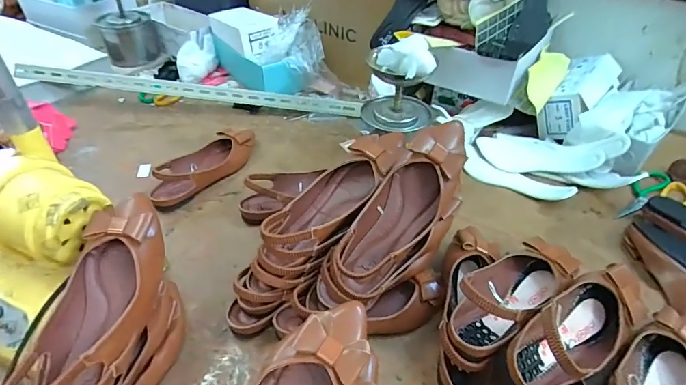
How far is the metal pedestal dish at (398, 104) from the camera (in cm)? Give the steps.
Edges: (384, 45), (384, 131)
Actual size across the line of sight ≈ 16.2 cm
Apparent size = 131 − 45 = 86 px
Focal length ≈ 410 px
Distance from the camera = focal length × actual size ÷ apparent size = 410 × 16.2 ÷ 86 = 77.2 cm
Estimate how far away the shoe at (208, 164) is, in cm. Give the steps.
Edges: (149, 195), (255, 138)
Actual size across the line of sight ≈ 23.7 cm
Apparent size = √((255 − 149)² + (195 − 138)²) = 120 px
Distance from the camera = focal length × actual size ÷ apparent size = 410 × 23.7 ÷ 120 = 81.0 cm
